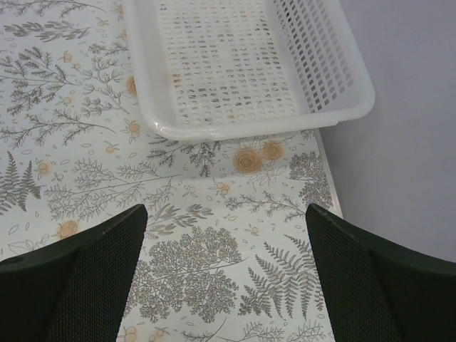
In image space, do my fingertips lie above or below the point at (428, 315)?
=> above
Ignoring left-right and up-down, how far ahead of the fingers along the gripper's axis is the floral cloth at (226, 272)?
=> ~4.4cm
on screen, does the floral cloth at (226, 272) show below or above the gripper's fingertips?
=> below
